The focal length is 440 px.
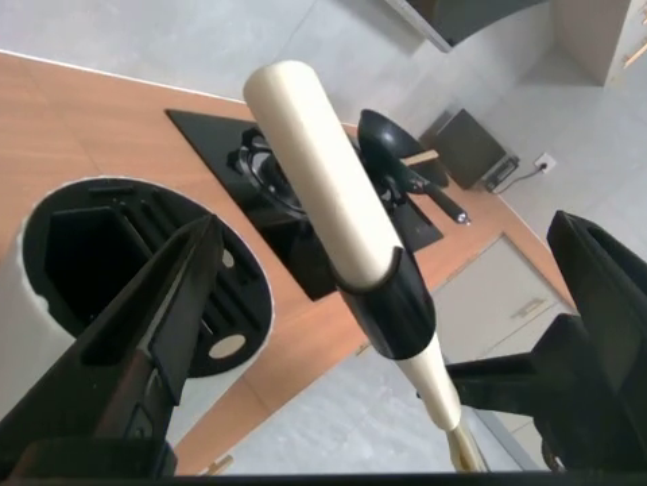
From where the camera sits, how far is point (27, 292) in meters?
0.206

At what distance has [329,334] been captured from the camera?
67.5 centimetres

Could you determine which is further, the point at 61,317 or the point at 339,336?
the point at 339,336

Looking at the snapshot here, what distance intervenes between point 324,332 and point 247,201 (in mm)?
252

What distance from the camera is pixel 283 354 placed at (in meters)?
0.579

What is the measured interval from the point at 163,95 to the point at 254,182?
221mm

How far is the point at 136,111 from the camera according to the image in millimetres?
709

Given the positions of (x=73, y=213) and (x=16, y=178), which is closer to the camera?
(x=73, y=213)

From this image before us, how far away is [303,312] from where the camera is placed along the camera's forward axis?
666 millimetres

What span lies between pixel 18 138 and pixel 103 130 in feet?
0.410

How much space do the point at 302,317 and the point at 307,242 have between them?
17.3 centimetres

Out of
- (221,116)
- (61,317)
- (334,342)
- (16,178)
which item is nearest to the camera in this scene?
(61,317)

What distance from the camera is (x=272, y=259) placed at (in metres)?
0.692

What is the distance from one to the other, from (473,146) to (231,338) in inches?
61.32

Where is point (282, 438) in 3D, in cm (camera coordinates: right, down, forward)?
(-12.6, 61.5, 138.8)

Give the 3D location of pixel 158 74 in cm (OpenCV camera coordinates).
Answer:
(-28.5, -29.3, 78.8)

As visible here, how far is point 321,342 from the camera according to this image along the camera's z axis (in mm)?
651

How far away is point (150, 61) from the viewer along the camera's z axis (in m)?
0.756

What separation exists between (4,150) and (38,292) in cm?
38.3

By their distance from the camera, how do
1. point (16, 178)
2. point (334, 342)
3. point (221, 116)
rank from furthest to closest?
point (221, 116), point (334, 342), point (16, 178)

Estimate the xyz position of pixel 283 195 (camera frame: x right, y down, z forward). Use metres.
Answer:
(-0.069, -0.086, 0.799)

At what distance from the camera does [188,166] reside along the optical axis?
2.332ft

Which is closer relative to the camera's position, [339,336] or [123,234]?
[123,234]
